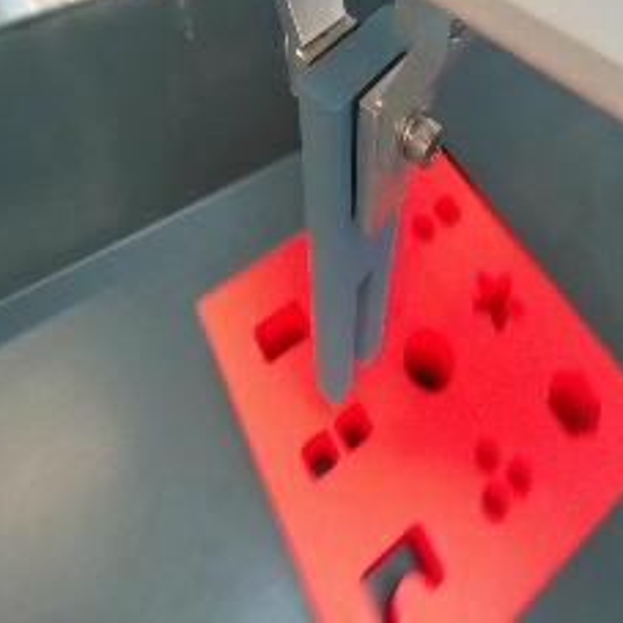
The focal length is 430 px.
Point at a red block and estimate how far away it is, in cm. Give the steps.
Location: (489, 432)
Opposite edges: (276, 510), (575, 316)
Span in the image = √((575 − 276)² + (510 − 316)²) = 356 px
Actual span ≈ 22.8 cm
Depth = focal length × actual span ÷ span in the image = 430 × 22.8 ÷ 356 = 27.5 cm
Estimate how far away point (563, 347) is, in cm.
29.4
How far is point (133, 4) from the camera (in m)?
0.321
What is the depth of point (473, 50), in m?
0.419
